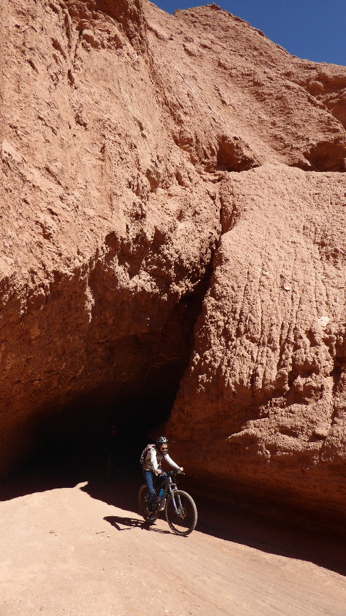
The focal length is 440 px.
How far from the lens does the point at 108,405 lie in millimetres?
8367

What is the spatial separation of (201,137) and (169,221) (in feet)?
7.21

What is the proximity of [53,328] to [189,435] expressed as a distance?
2.21 meters

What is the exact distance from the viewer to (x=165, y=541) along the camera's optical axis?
15.5 feet

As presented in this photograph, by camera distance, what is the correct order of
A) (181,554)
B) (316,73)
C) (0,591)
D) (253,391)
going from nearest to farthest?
1. (0,591)
2. (181,554)
3. (253,391)
4. (316,73)

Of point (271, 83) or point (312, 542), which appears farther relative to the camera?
point (271, 83)

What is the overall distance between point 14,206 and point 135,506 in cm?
414

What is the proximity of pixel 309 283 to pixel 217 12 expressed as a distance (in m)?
8.55

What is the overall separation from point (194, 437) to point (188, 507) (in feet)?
2.82

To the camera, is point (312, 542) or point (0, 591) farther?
point (312, 542)

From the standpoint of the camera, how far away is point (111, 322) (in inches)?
250

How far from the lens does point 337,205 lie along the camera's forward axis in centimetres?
662

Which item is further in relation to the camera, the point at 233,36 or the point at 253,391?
the point at 233,36

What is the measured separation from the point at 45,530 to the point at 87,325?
248 centimetres

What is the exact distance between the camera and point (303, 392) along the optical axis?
4.97m

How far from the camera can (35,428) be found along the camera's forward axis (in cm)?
736

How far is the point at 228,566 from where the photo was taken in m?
4.22

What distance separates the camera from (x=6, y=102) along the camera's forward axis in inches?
208

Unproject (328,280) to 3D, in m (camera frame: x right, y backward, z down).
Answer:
(2.01, -5.73, -0.35)

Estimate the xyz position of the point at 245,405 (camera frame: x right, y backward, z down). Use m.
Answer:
(0.86, -5.29, 1.17)

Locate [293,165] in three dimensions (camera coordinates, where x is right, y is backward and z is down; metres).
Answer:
(2.20, -8.10, -2.62)

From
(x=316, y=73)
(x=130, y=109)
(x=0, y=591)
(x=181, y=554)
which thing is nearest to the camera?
(x=0, y=591)

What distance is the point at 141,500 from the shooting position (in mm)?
5488
